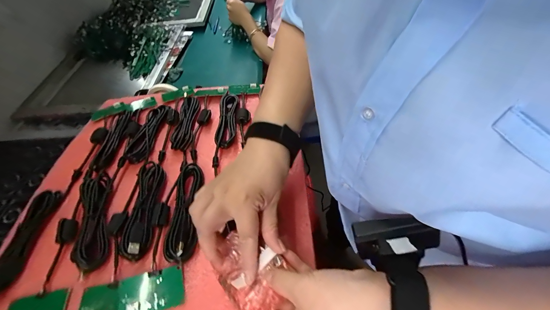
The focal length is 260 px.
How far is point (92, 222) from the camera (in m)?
0.356
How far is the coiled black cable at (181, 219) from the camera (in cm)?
36.5
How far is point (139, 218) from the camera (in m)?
0.362
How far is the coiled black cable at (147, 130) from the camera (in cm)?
48.1
